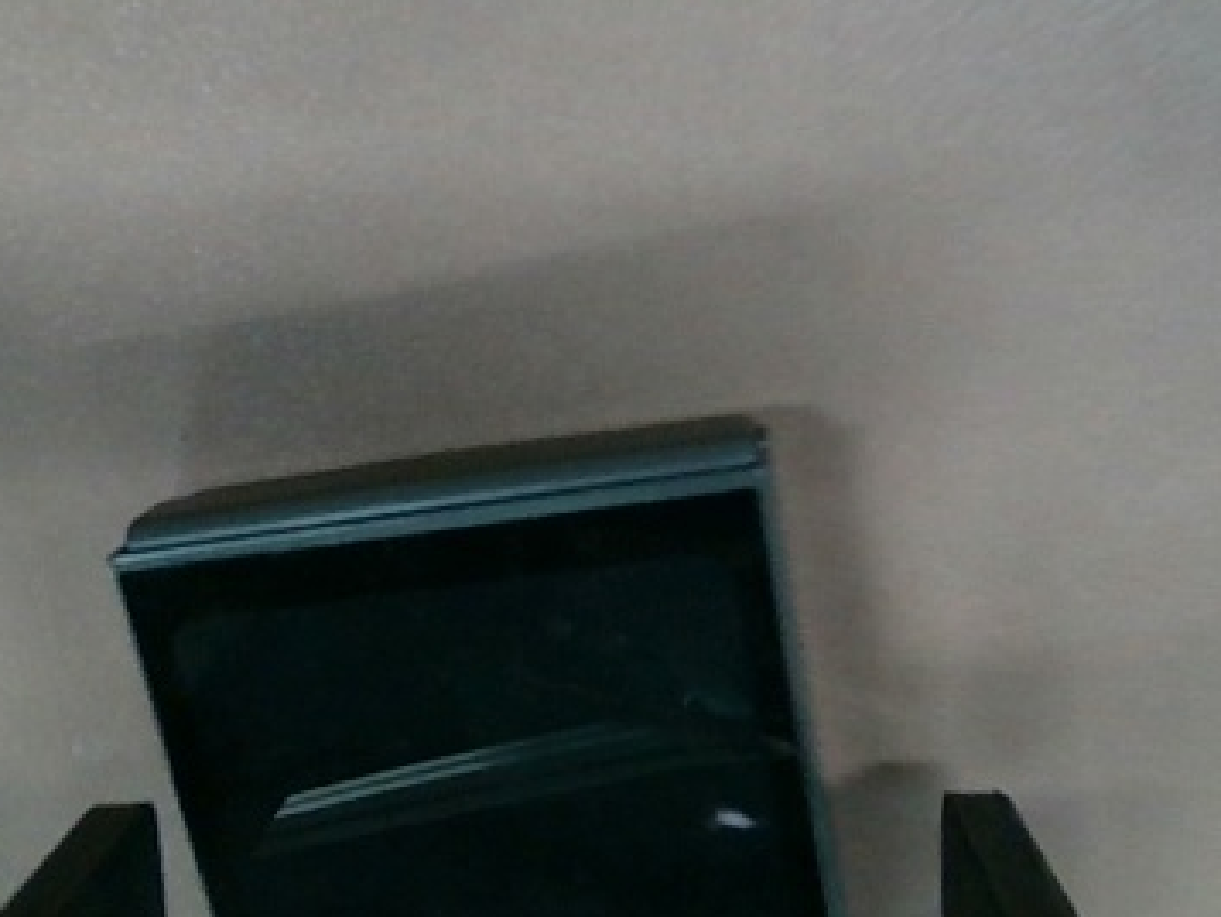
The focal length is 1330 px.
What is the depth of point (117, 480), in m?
0.158
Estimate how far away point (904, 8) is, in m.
0.138
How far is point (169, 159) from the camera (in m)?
0.149
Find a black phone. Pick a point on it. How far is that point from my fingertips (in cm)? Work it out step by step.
Where the fingertips would meet: at (553, 822), depth ≈ 16.4 cm
Black phone: at (477, 696), depth ≈ 13.6 cm
Ahead = object depth - fingertip depth = 13.6 - 16.4 = -2.8 cm
Right of the fingertips ≈ -0.6 cm
Down from the fingertips ≈ -2.3 cm
Total distance = √(ahead² + right² + down²) = √((-2.8)² + (-0.6)² + (-2.3)²) = 3.7 cm
